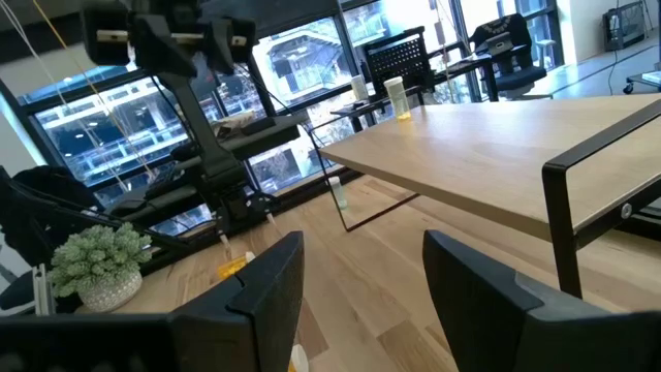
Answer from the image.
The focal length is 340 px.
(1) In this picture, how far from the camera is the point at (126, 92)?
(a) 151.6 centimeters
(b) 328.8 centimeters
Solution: b
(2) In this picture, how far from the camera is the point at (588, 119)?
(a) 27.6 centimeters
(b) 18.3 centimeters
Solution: a
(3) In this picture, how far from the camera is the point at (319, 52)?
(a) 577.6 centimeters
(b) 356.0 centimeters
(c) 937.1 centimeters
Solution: b
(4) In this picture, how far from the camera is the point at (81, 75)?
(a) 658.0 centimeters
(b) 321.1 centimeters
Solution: b
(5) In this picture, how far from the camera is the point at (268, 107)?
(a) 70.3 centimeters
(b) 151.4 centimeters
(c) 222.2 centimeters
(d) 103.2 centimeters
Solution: b
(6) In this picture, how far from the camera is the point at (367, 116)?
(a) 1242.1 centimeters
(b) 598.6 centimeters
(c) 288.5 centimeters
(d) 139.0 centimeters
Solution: c
